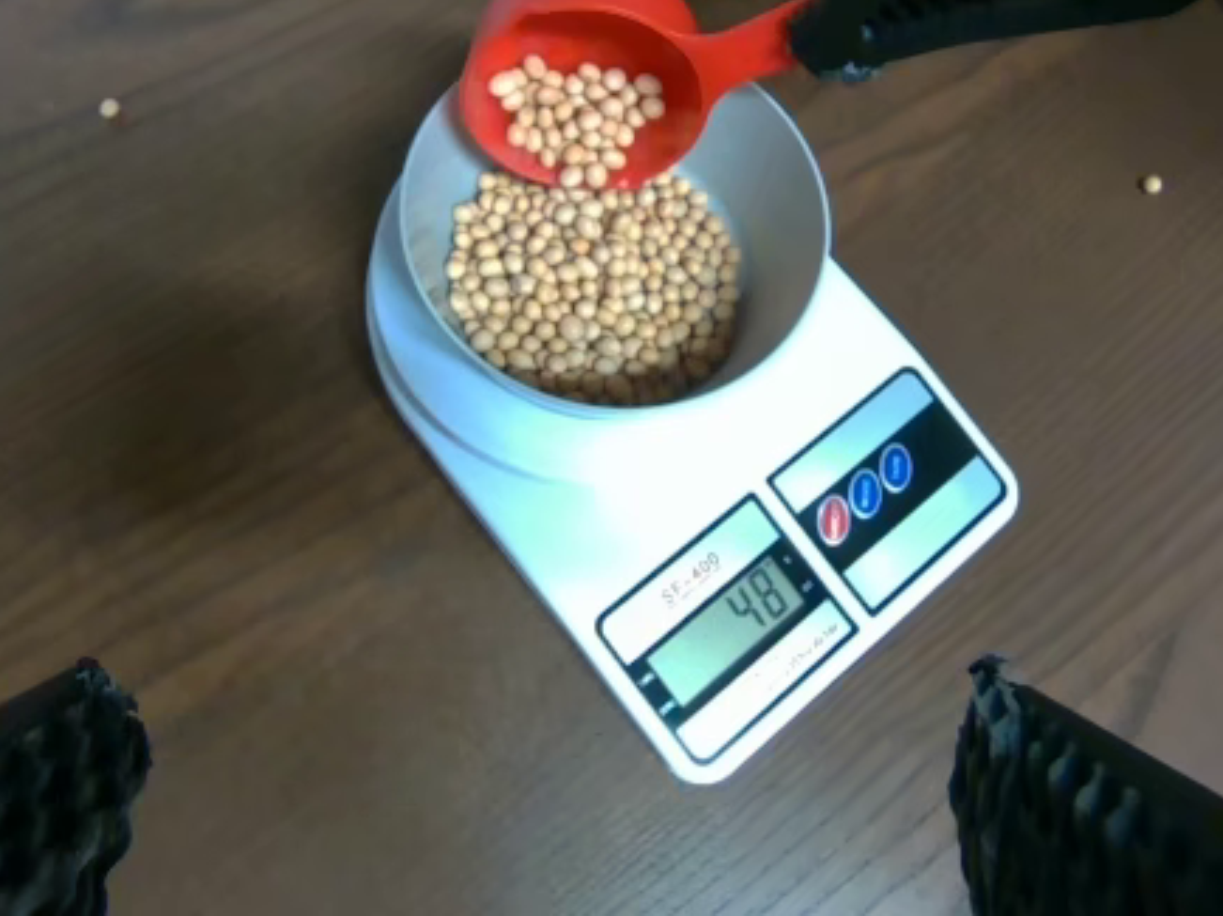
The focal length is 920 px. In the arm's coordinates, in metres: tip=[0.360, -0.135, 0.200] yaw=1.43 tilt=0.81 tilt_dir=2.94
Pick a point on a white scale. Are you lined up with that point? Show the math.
White scale: at (728, 534)
Spot straight below the gripper: (513, 739)
Gap right in the picture: about 0.066 m
Gap up in the picture: about 0.062 m
Picture right, in the arm's axes = (cos(yaw), sin(yaw)) = (cos(1.43), sin(1.43)) = (0.140, 0.990)
Picture up, in the arm's axes = (-sin(yaw), cos(yaw)) = (-0.990, 0.140)
Move = gap right * picture right + gap up * picture up = 0.066 * (0.140, 0.990) + 0.062 * (-0.990, 0.140) = (-0.052, 0.074) m
Goal = tip + move = (0.360, -0.135) + (-0.052, 0.074) = (0.308, -0.061) m
Distance to move = sqrt((-0.052)^2 + 0.074^2) = 0.090 m
Lined up (within 0.02 m)? 0.090 >= 0.02, so no
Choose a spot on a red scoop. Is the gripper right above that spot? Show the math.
Red scoop: at (584, 9)
Spot straight below the gripper: (513, 739)
Gap right in the picture: about 0.012 m
Gap up in the picture: about 0.171 m
Picture right, in the arm's axes = (cos(yaw), sin(yaw)) = (cos(1.43), sin(1.43)) = (0.140, 0.990)
Picture up, in the arm's axes = (-sin(yaw), cos(yaw)) = (-0.990, 0.140)
Move = gap right * picture right + gap up * picture up = 0.012 * (0.140, 0.990) + 0.171 * (-0.990, 0.140) = (-0.168, 0.036) m
Goal = tip + move = (0.360, -0.135) + (-0.168, 0.036) = (0.192, -0.099) m
Distance to move = sqrt((-0.168)^2 + 0.036^2) = 0.172 m
Lined up (within 0.02 m)? 0.172 >= 0.02, so no
